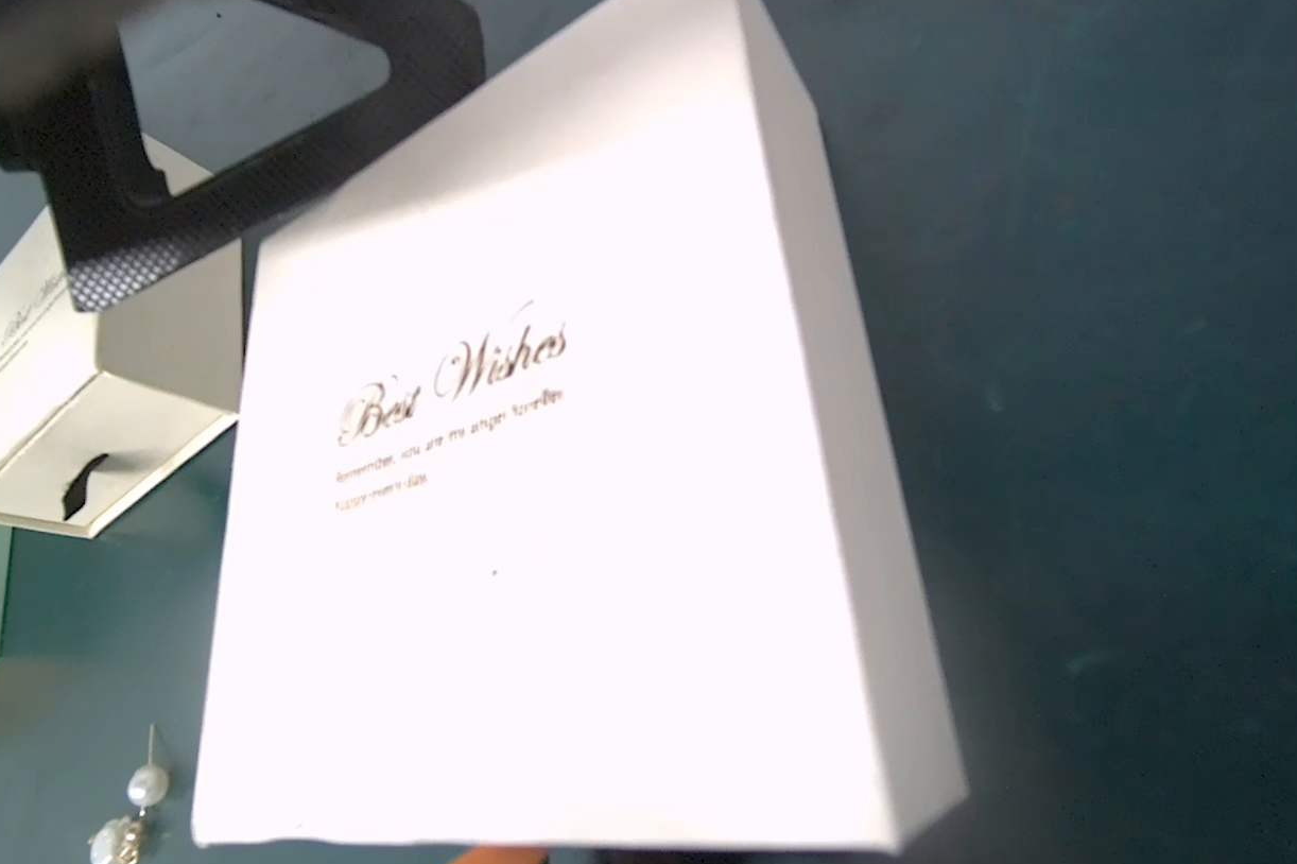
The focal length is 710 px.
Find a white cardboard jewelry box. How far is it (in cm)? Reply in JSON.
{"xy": [572, 621], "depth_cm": 7.6}
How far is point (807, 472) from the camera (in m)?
0.066
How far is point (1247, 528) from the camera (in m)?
0.075
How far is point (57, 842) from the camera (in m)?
0.190
